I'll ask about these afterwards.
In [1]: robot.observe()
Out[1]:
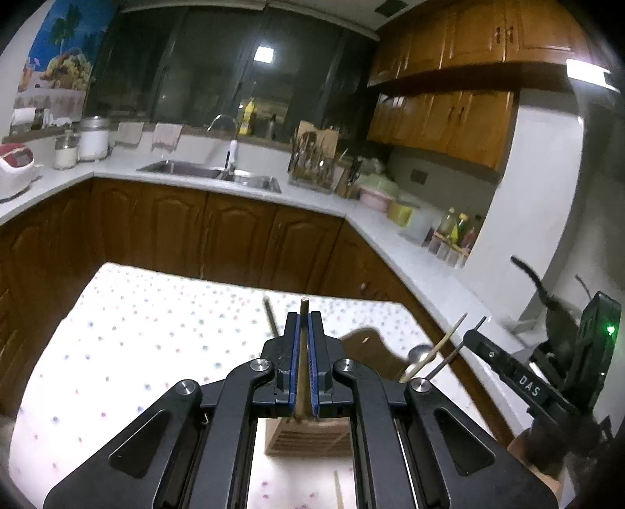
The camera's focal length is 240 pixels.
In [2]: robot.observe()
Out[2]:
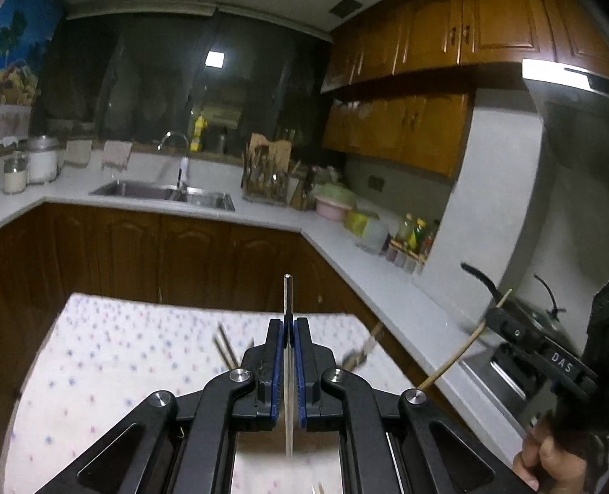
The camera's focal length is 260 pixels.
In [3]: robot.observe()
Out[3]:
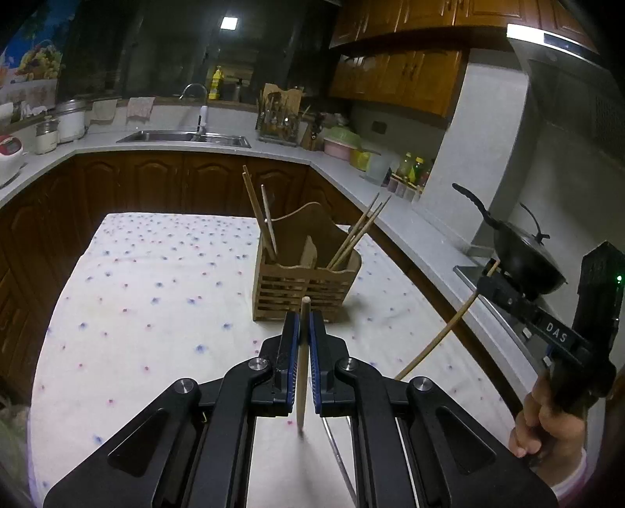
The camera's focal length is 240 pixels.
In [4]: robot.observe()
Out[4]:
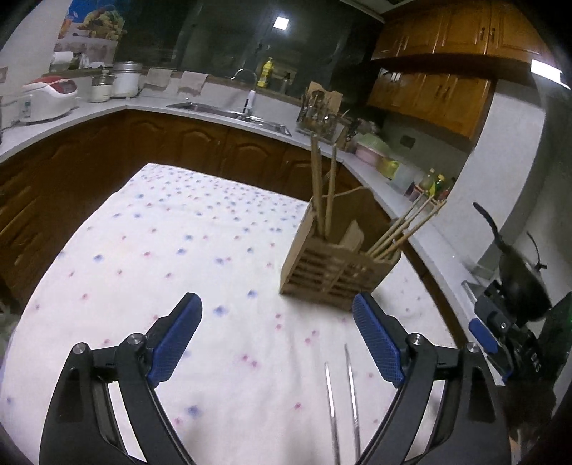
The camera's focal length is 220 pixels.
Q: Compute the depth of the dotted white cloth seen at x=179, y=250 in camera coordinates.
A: 0.33 metres
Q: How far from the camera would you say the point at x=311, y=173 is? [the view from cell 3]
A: 1.32 metres
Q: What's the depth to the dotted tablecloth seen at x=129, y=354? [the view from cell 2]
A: 0.37 metres
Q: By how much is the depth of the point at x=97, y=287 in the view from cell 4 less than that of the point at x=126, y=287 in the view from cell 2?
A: 0.93 metres
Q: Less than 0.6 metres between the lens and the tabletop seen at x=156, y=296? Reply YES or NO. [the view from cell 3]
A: YES
